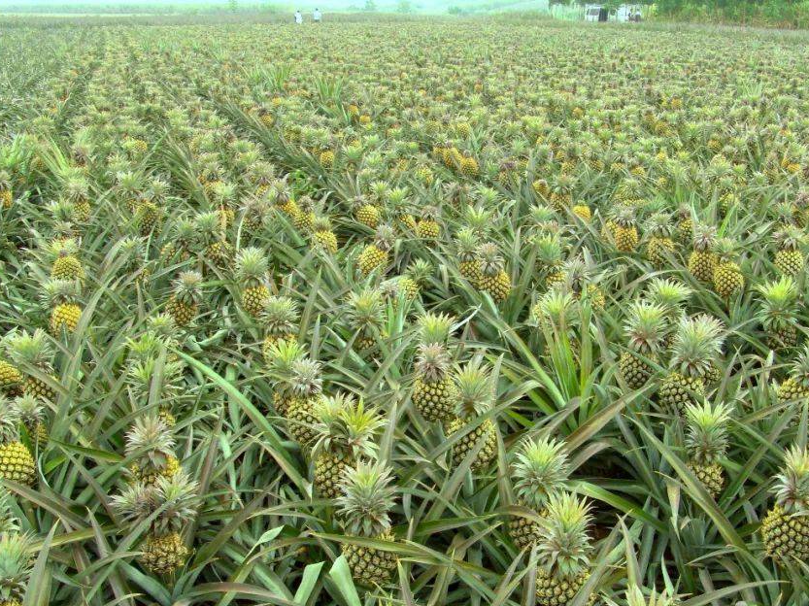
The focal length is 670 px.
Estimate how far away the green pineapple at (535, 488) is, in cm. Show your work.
Endpoints: (527, 436), (523, 549)
Real size ≈ 26.8 cm
Apparent size = √((527 − 523)² + (549 − 436)²) = 113 px
Depth = focal length × real size ÷ apparent size = 670 × 26.8 ÷ 113 = 158.9 cm
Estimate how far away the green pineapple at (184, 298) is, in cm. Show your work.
Endpoints: (195, 270), (177, 325)
Real size ≈ 22.9 cm
Apparent size = √((195 − 177)² + (325 − 270)²) = 58 px
Depth = focal length × real size ÷ apparent size = 670 × 22.9 ÷ 58 = 264.5 cm
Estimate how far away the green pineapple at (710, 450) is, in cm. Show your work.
Endpoints: (708, 401), (708, 494)
Real size ≈ 24.4 cm
Apparent size = 494 − 401 = 93 px
Depth = focal length × real size ÷ apparent size = 670 × 24.4 ÷ 93 = 175.8 cm
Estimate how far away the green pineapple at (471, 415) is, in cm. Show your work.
Endpoints: (469, 361), (476, 473)
Real size ≈ 30.1 cm
Apparent size = √((476 − 469)² + (473 − 361)²) = 112 px
Depth = focal length × real size ÷ apparent size = 670 × 30.1 ÷ 112 = 180.1 cm
